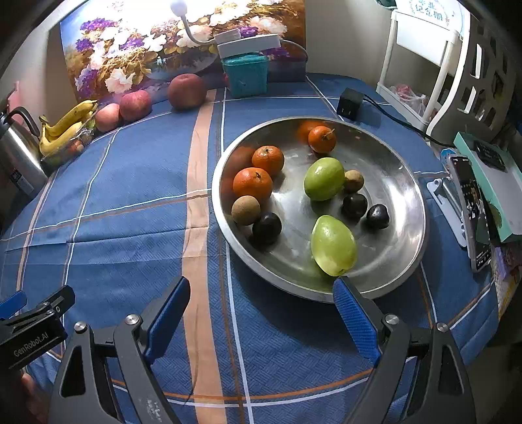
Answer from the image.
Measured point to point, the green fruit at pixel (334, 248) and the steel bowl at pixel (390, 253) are 77 mm apart.
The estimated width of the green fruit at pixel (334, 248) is 38 mm.
